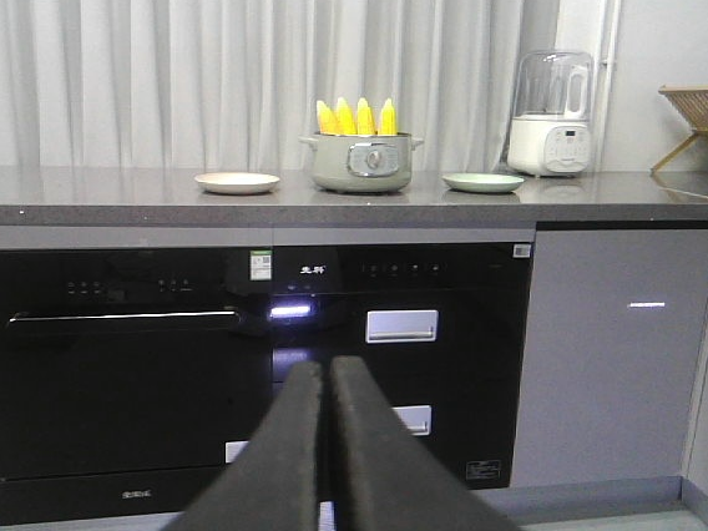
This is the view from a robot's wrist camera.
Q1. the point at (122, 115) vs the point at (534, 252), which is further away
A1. The point at (122, 115)

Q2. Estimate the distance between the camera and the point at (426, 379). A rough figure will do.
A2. Approximately 1.5 m

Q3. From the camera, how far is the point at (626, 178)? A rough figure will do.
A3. Approximately 1.9 m

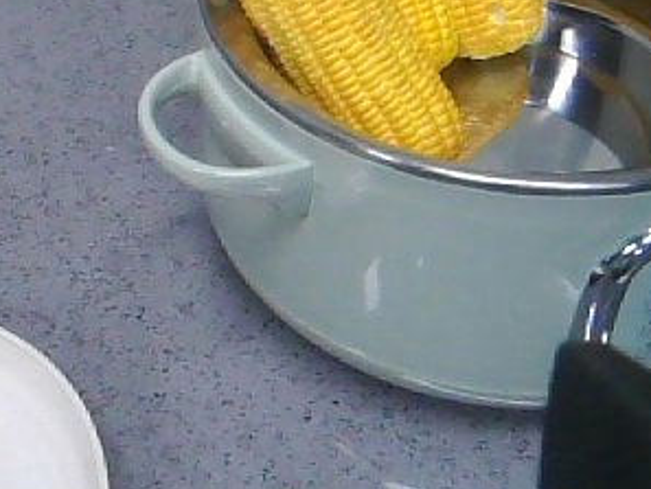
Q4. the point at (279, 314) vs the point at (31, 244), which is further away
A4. The point at (31, 244)

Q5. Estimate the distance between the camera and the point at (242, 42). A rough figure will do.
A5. Approximately 0.4 m

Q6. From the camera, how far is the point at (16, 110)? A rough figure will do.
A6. Approximately 0.5 m

